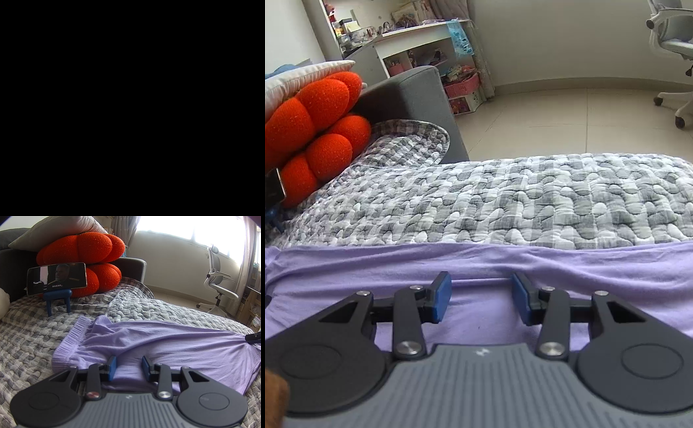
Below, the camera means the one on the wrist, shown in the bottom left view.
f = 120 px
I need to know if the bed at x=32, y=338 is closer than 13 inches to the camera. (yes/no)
Yes.

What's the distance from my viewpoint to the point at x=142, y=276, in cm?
59.9 centimetres.

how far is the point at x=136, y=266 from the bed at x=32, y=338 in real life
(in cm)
53.8 centimetres.

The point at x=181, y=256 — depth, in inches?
63.4 inches.

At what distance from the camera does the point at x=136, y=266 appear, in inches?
21.4 inches.

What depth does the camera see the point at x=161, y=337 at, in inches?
7.1 inches.

